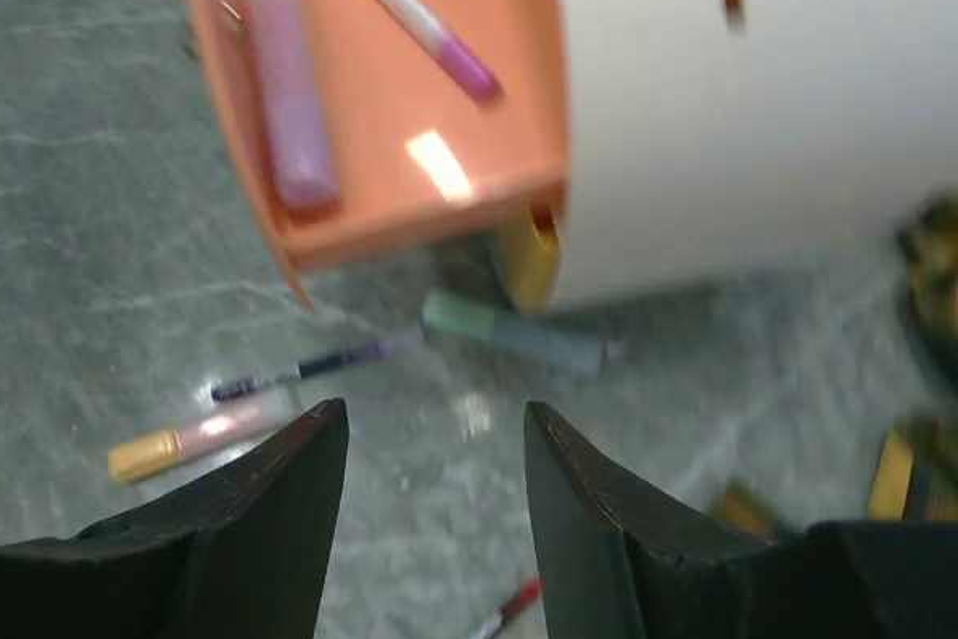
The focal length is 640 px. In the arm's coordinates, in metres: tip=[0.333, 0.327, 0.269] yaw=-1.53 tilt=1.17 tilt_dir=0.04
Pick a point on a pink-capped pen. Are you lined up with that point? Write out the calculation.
Pink-capped pen: pixel (445, 45)
Where the gripper would land if lowered vertically: (455, 485)
Gap right in the picture ≈ 0.000 m
Gap up in the picture ≈ 0.163 m
Picture right, in the arm's axes = (cos(yaw), sin(yaw)) = (cos(-1.53), sin(-1.53)) = (0.041, -0.999)
Picture up, in the arm's axes = (-sin(yaw), cos(yaw)) = (0.999, 0.041)
Move = gap right · picture right + gap up · picture up = 0.000 · (0.041, -0.999) + 0.163 · (0.999, 0.041) = (0.163, 0.007) m
Target = tip + move = (0.333, 0.327) + (0.163, 0.007) = (0.496, 0.334) m
Length of the move = √(0.163² + 0.007²) = 0.163 m
Lined up (within 0.02 m)? 0.163 ≥ 0.02, so no
